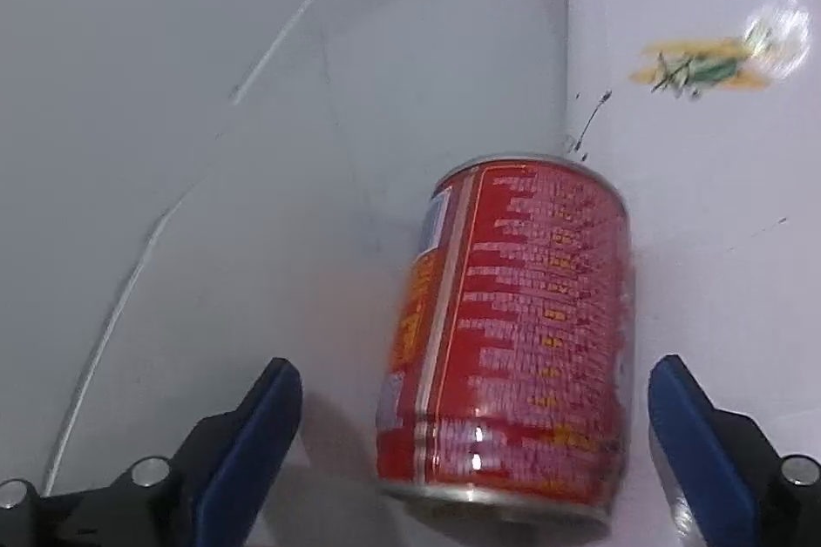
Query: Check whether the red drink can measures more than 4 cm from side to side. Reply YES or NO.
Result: YES
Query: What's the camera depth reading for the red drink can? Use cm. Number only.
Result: 10.8
